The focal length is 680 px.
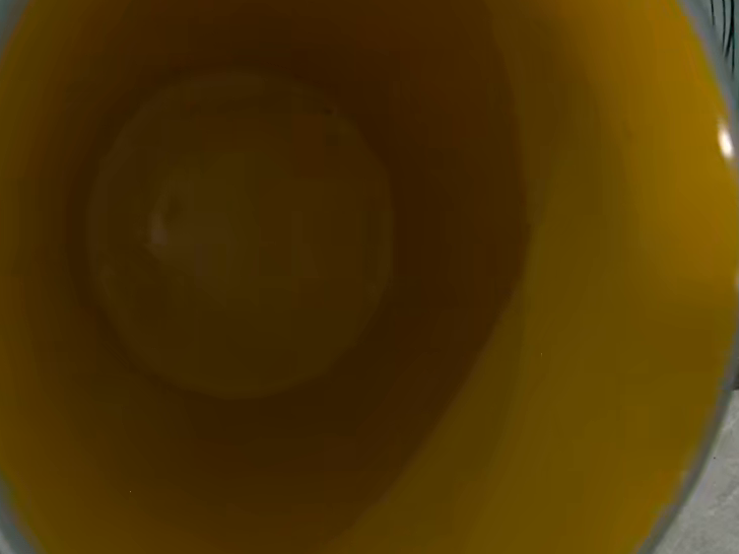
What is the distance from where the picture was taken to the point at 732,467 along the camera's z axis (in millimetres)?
515

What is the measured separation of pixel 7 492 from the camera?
61mm

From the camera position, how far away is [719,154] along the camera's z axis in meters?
0.07

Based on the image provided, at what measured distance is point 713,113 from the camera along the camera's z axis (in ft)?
0.24
